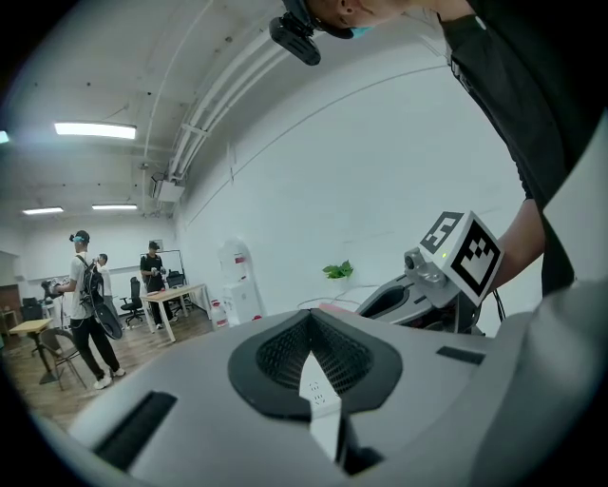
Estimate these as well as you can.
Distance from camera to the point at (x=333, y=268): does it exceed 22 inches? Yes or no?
Yes.
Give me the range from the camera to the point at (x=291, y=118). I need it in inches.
The depth is 45.3 inches.
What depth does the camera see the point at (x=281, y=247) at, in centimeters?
127.8 centimeters from the camera.
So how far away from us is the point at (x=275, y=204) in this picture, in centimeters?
Around 129.1 centimeters.
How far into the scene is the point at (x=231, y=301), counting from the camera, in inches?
Roughly 51.4 inches from the viewpoint.
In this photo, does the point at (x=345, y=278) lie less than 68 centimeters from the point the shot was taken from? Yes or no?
No.
